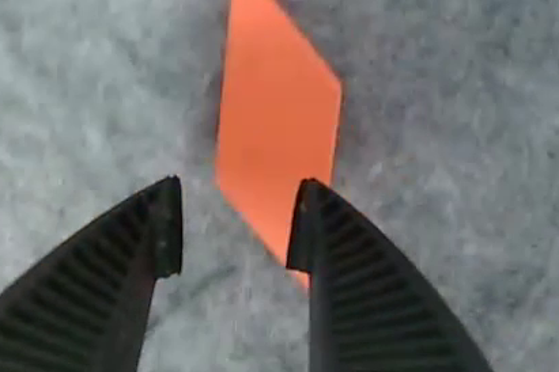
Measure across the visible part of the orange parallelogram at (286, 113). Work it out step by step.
Physical size ≈ 2.7 cm
Endpoints: (219, 107), (339, 118)
Apparent size = √((339 − 219)² + (118 − 107)²) = 121 px
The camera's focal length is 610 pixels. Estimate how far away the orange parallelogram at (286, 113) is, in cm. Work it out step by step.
Depth = focal length × physical size / apparent size = 610 × 2.7 / 121 = 13.6 cm
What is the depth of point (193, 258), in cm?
14.4
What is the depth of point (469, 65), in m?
0.14
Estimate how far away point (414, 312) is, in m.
0.09
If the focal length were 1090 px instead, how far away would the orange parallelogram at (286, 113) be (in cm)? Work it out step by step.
Depth = focal length × physical size / apparent size = 1090 × 2.7 / 121 = 24.3 cm
